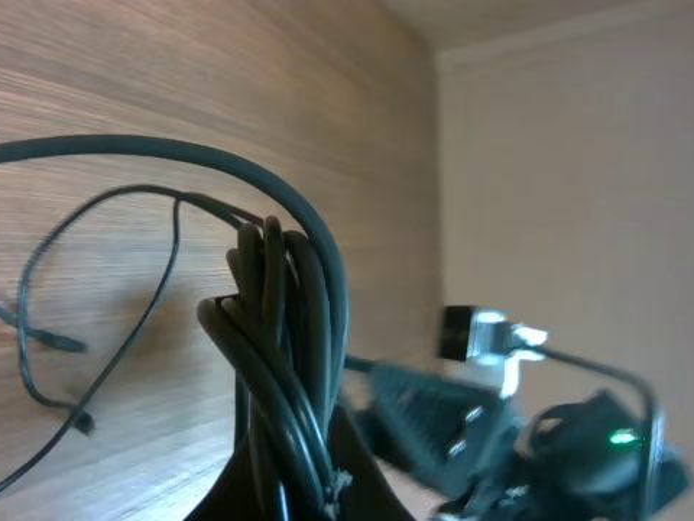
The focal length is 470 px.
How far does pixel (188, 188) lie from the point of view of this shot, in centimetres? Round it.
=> 35 centimetres.
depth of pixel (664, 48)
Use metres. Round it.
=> 0.69 metres.
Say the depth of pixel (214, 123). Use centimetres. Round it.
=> 37 centimetres.
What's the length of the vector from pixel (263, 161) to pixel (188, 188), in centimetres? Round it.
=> 10 centimetres.
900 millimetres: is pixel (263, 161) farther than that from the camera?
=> No.
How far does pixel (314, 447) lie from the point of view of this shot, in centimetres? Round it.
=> 7 centimetres.
